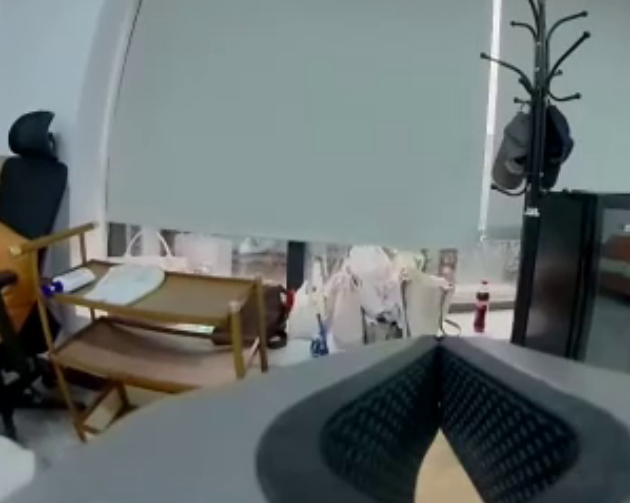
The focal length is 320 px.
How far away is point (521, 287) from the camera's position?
0.89 m

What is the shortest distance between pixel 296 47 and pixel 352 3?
34.1 cm

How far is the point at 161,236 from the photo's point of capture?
193.0 cm

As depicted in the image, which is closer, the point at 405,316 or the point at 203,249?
the point at 405,316

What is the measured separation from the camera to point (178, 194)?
58.09 inches

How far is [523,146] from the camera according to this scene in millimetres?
822

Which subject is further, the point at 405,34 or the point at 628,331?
the point at 405,34

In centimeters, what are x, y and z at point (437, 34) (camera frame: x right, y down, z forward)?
(50.5, -101.2, 118.6)

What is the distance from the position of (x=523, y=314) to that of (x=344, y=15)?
4.791 feet

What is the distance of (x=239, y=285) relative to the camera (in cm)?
111.6

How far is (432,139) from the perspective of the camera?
130.2 cm

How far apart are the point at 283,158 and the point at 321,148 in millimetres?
170

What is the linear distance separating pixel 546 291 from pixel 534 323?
0.16 m

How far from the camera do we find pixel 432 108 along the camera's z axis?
126.9cm

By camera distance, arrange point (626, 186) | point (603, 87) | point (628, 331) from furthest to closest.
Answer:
1. point (626, 186)
2. point (603, 87)
3. point (628, 331)

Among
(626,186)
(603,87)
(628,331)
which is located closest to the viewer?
(628,331)

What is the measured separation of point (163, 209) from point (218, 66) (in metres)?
0.67

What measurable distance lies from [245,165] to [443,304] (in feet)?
3.41

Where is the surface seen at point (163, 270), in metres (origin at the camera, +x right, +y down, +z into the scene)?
(-0.535, 0.077, 1.187)

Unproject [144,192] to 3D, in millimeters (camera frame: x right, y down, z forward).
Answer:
(-791, -236, 1491)

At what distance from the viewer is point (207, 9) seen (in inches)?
50.72

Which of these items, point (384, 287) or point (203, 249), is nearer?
point (384, 287)

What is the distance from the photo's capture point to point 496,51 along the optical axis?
1.16 metres
